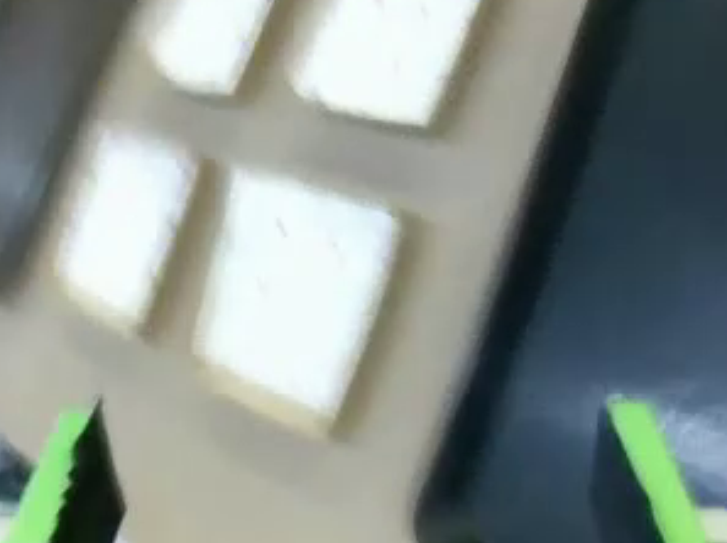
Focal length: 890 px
the spot at <679, 152> depth estimate: 45 cm
depth reading for the spot at <725, 135>: 44 cm
the spot at <253, 468> depth: 57 cm
estimated depth of the spot at <654, 6>: 48 cm
